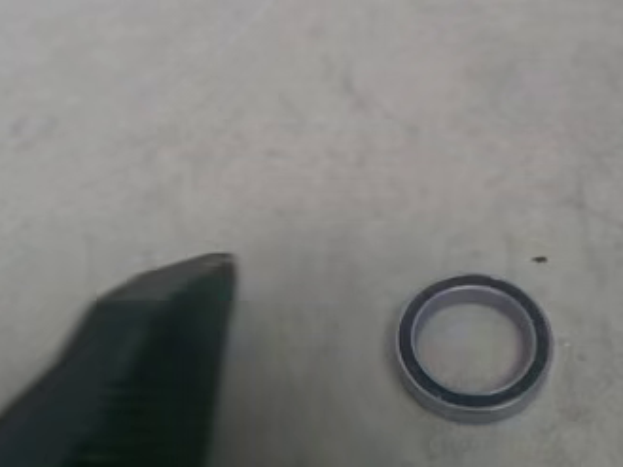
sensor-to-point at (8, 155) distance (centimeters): 11
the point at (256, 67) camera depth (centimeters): 12
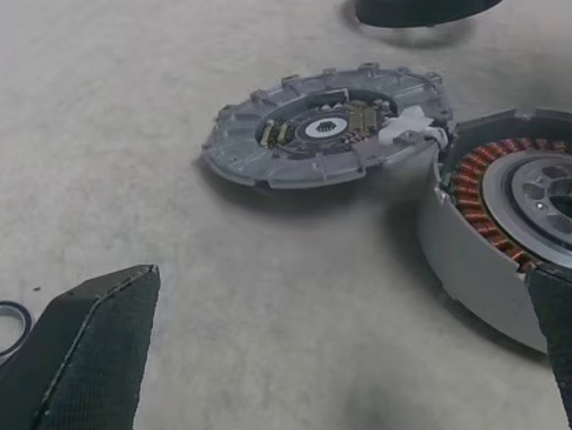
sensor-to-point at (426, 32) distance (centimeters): 26
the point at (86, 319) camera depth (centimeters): 7
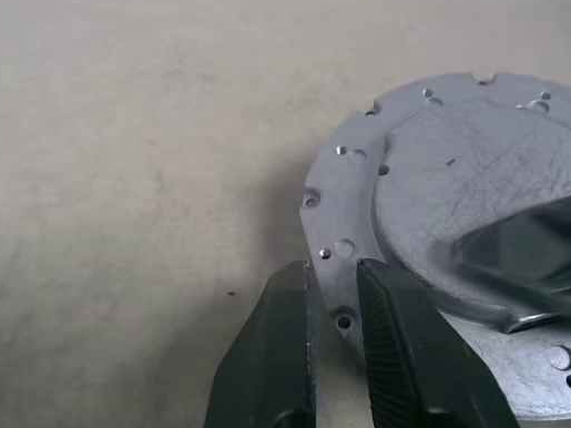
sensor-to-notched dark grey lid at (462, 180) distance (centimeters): 11
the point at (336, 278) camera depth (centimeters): 11
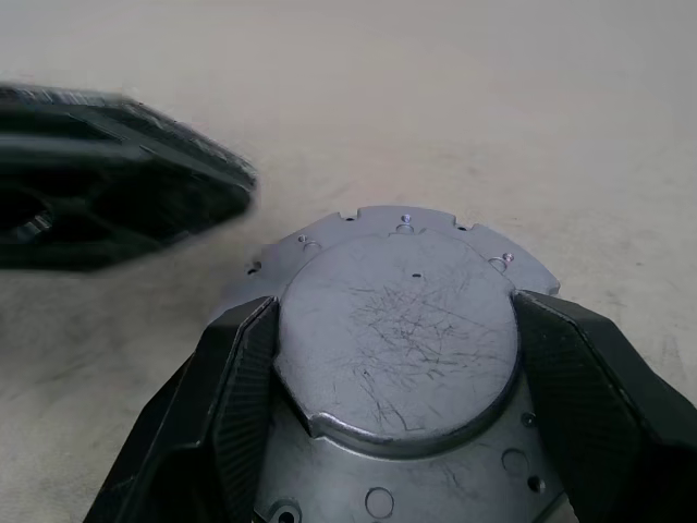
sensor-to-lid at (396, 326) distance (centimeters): 10
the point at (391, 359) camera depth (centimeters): 9
